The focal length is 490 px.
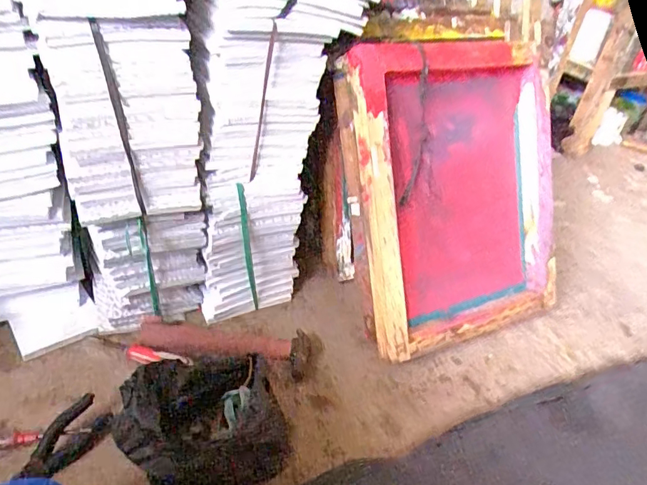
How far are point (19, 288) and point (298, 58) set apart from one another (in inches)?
20.91

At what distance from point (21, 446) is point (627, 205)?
1361 mm

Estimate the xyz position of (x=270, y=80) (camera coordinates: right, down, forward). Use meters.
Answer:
(-0.070, -0.211, 0.635)

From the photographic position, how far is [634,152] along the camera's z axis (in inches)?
55.55

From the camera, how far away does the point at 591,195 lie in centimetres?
125.7

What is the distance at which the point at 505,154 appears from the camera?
2.768 ft

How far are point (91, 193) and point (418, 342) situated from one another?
51.8 centimetres

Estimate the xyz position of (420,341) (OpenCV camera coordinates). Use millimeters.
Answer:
(153, 157, 772)

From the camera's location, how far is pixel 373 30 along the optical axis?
71.6 centimetres

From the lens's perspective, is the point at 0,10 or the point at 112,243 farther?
the point at 112,243

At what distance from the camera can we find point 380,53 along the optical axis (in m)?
0.673

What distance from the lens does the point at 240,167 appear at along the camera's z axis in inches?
28.14

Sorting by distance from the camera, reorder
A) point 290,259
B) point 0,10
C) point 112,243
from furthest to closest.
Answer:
1. point 290,259
2. point 112,243
3. point 0,10

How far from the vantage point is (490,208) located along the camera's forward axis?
33.91 inches

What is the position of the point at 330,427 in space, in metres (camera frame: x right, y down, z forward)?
(0.011, 0.273, 0.720)

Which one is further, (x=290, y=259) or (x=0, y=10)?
(x=290, y=259)

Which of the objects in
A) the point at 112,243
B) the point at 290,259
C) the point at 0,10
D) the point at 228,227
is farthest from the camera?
the point at 290,259

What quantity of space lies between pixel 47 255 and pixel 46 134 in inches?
7.66

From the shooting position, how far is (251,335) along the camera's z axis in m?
0.843

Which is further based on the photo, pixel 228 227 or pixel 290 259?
pixel 290 259

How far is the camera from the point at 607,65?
118.1cm

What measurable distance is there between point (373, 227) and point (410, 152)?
137 mm

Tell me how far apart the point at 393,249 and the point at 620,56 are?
87.1 cm
